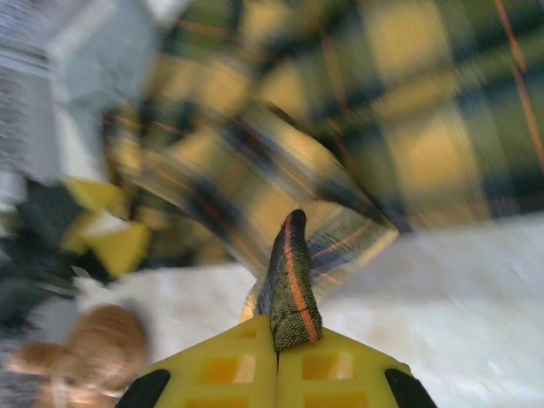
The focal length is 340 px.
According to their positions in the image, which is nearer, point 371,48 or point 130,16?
point 371,48

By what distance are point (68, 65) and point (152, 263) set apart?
0.36m

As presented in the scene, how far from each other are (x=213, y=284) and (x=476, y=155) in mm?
314

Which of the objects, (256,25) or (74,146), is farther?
(74,146)

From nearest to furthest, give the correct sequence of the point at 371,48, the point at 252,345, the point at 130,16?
the point at 252,345, the point at 371,48, the point at 130,16

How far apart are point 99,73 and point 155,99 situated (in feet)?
0.46

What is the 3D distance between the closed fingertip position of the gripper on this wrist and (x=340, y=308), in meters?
0.25

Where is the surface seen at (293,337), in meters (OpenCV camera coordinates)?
(0.005, 0.029, 0.075)

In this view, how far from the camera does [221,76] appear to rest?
1.167ft

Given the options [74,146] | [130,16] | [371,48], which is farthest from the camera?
[74,146]

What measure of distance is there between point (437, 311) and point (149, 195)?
352mm

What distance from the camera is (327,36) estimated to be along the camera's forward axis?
322 mm

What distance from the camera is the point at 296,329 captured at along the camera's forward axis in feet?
0.25

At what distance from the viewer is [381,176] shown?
0.29m

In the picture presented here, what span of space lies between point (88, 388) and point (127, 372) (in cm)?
4.7

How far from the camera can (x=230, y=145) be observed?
0.36m

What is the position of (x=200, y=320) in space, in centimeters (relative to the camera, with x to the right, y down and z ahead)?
(-9.4, 14.6, 43.3)

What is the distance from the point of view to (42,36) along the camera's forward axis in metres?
0.63

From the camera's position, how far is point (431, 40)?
271 mm

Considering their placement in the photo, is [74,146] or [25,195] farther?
[74,146]

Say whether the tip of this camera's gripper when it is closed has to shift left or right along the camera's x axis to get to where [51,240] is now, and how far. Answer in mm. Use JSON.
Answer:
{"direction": "left", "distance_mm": 165}

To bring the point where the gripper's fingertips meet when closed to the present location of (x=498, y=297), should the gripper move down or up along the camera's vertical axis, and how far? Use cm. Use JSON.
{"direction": "down", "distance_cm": 3.4}

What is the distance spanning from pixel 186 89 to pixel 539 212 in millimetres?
348

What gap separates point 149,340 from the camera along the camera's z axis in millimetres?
491

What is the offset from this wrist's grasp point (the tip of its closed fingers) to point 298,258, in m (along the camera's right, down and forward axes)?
(0.007, -0.021, 0.003)

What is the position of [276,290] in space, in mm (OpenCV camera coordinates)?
(1, 22, 89)

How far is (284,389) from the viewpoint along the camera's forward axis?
6.0cm
